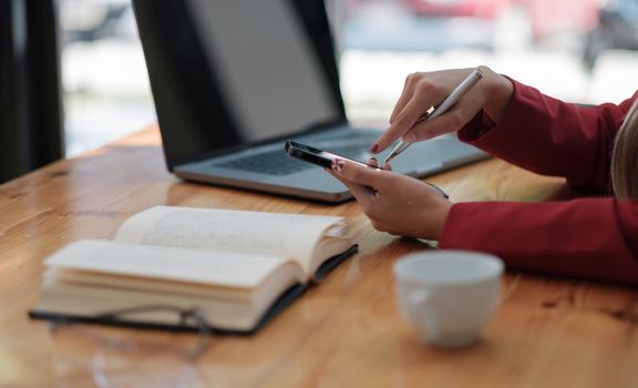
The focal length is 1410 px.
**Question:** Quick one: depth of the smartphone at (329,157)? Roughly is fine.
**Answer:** 1.3 m.

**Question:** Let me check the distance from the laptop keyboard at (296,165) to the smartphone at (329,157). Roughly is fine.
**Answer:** 0.3 m.

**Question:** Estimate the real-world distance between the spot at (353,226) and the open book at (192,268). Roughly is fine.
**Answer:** 0.3 m.

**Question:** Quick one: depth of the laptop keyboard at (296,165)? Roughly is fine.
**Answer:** 1.6 m.

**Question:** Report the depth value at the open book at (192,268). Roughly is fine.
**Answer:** 1.1 m.

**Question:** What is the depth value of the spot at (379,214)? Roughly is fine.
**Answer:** 1.3 m.

